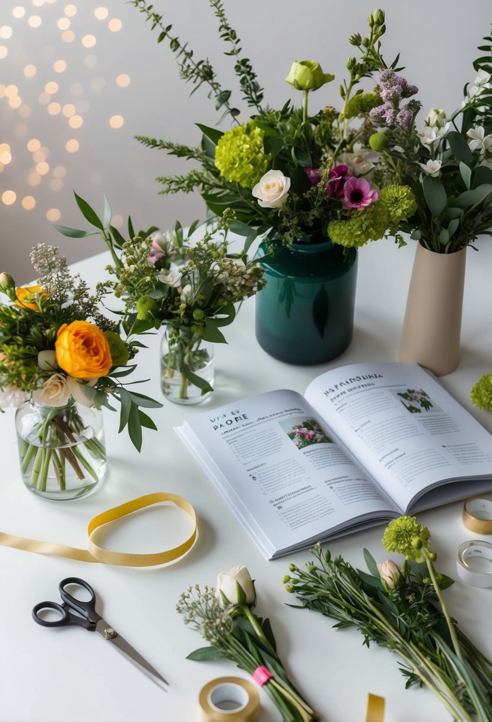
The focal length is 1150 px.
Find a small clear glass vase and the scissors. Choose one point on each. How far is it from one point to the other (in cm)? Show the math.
Small clear glass vase: pixel (60, 449), depth ~ 142.9 cm
Scissors: pixel (90, 623), depth ~ 131.7 cm
Gap in the image plane ~ 19.8 cm
Depth gap = 142.9 - 131.7 = 11.2 cm
Straight-line distance = sqrt(gap in the image plane**2 + depth gap**2) = sqrt(19.8**2 + 11.2**2) = 22.7 cm
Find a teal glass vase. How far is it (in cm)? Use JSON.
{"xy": [305, 301], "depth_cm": 163.6}
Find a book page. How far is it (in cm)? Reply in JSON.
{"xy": [283, 471], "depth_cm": 149.1}
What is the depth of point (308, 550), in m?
1.406
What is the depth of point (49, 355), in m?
1.311
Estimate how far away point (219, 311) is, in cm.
147.1
